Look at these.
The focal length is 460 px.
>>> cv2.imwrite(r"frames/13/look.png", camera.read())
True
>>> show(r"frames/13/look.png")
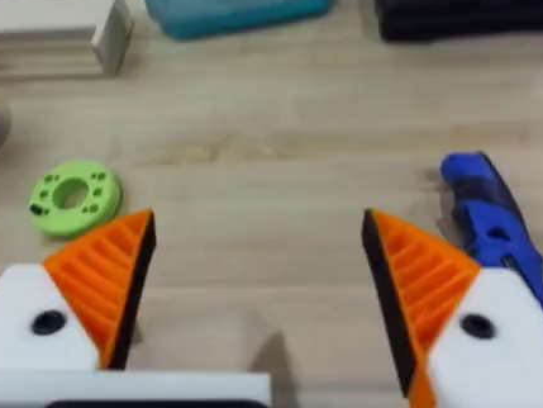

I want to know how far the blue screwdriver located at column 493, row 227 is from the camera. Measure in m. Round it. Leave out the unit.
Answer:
0.38
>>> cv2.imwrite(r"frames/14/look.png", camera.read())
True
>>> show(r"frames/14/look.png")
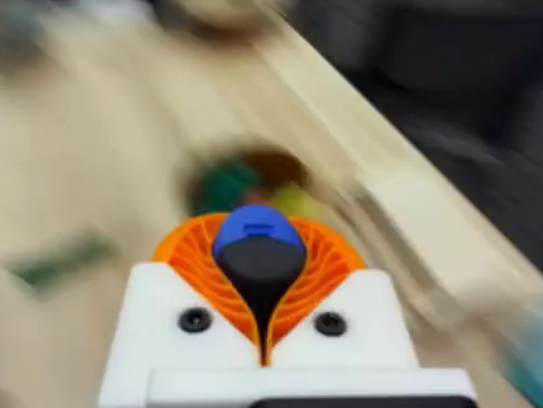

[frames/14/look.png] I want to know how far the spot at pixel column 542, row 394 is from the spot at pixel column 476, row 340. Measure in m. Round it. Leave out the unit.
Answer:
0.07
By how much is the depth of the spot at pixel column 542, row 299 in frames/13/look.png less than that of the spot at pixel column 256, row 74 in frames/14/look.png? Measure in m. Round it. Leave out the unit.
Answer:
0.40
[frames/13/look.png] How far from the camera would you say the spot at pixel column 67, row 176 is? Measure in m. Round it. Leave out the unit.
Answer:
0.47
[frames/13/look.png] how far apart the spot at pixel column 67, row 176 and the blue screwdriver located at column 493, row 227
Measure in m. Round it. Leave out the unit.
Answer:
0.40
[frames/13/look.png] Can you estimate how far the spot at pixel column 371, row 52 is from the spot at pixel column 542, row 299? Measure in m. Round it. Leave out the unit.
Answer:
0.32
